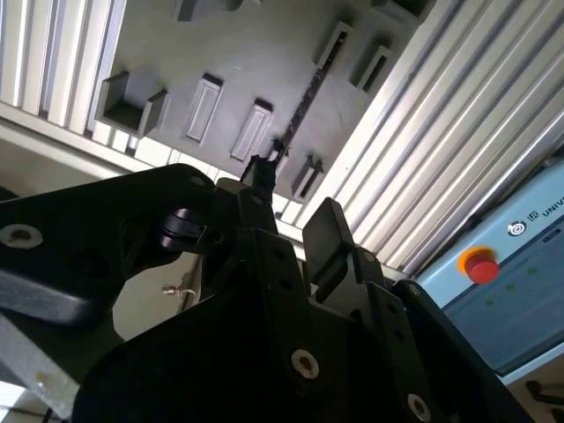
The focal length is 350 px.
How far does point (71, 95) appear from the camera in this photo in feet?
1.00

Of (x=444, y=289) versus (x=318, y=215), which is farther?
(x=444, y=289)

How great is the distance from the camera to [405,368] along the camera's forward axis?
0.238 feet

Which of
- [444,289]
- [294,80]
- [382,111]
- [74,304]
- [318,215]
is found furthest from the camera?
[444,289]

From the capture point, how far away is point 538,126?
0.32 m

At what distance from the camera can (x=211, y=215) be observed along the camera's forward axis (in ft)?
0.34

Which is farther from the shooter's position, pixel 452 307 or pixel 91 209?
pixel 452 307

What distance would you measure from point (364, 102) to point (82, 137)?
261 millimetres

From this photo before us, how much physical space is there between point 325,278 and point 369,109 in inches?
8.94

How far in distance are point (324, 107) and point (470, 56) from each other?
5.00 inches

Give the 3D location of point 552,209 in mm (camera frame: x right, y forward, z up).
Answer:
(256, 325, 1)

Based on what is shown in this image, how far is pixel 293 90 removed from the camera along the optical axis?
0.29 metres

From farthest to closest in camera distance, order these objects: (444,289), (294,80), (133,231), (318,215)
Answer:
(444,289)
(294,80)
(318,215)
(133,231)

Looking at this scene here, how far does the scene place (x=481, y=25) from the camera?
27.6cm

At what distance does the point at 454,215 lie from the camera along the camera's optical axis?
0.36 m

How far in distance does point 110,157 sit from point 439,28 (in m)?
0.31

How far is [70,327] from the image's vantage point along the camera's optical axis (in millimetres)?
64

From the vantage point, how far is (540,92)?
0.30 metres

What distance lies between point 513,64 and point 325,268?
283 millimetres

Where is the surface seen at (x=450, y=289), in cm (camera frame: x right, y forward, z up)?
(18.4, 37.6, -8.5)

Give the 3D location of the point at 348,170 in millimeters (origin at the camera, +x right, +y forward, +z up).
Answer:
(66, 341, 39)

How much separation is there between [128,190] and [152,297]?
48.8cm

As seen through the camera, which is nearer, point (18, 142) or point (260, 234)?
point (260, 234)
